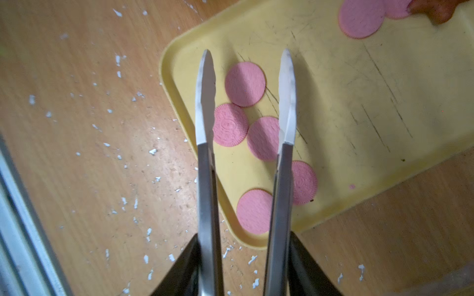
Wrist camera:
Operator: In which direction and by how much should the end effector translate sideways to align with the yellow tray at (359, 102)?
[A] left by 0.122 metres
[B] right by 0.122 metres
Robot: B
Operator: Estimate depth: the yellow tray at (359, 102).
[A] 0.172 metres
[B] 0.088 metres
[C] 0.045 metres
Robot: A
Operator: Self-check: in my camera frame, up or down to aim at the yellow tray at (359, 102)?
[A] down
[B] up
Robot: B
